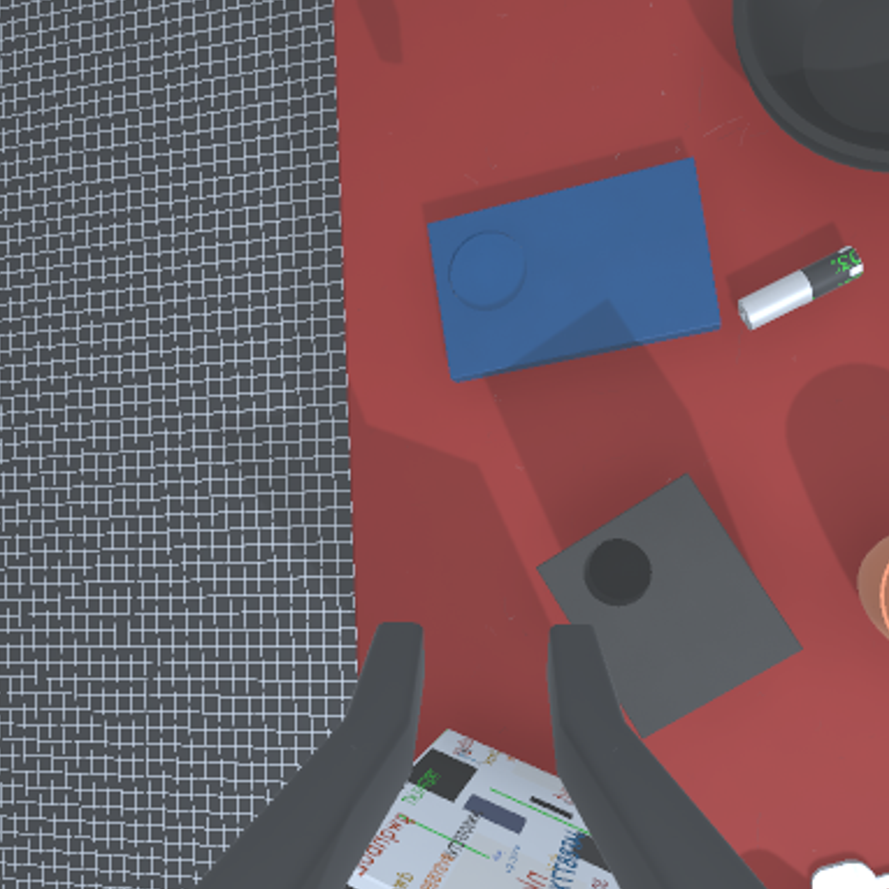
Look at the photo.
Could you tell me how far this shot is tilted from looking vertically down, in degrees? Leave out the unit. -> 18
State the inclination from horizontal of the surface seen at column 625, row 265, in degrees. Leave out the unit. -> 0
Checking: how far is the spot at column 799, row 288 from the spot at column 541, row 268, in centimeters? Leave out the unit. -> 11.3
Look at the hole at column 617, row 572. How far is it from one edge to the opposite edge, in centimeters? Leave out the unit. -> 2.5
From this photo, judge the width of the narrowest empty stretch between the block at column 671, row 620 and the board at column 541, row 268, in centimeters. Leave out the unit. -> 6.5
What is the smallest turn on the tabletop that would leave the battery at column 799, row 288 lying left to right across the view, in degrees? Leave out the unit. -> 25
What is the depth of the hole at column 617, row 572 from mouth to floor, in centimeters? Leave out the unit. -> 2.2
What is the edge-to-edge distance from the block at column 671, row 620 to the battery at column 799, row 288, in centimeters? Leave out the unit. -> 7.2
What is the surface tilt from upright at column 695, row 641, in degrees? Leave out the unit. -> 90
